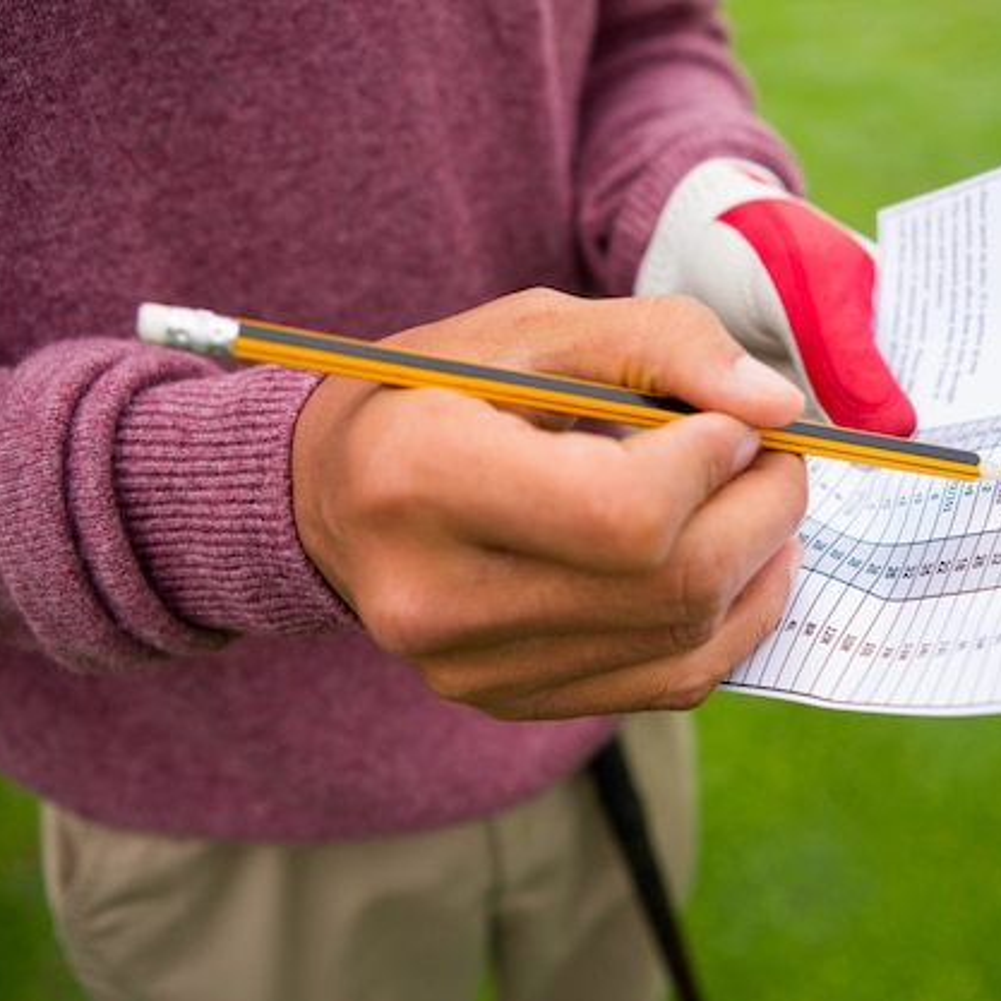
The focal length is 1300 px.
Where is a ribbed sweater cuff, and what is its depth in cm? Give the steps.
Location: (222, 502)
Edges: (186, 380), (262, 632)
Size in pixels = √((262 − 186)² + (632 − 380)²) = 263 px
Actual size ≈ 5.9 cm
Distance = focal length × actual size / size in pixels = 1300 × 5.9 / 263 = 29.2 cm
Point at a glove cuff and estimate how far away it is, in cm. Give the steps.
Location: (697, 214)
Edges: (634, 294), (750, 162)
Size in pixels = √((750 − 634)² + (294 − 162)²) = 176 px
Actual size ≈ 5.3 cm
Distance = focal length × actual size / size in pixels = 1300 × 5.3 / 176 = 39.1 cm
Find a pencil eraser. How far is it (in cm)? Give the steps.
Location: (186, 327)
Edges: (138, 320), (234, 337)
Size in pixels = √((234 − 138)² + (337 − 320)²) = 97 px
Actual size ≈ 1.8 cm
Distance = focal length × actual size / size in pixels = 1300 × 1.8 / 97 = 24.1 cm
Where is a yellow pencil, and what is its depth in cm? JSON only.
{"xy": [519, 390], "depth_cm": 26.3}
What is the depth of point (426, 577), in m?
0.255
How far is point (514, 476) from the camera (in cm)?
24.0
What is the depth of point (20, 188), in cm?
32.6
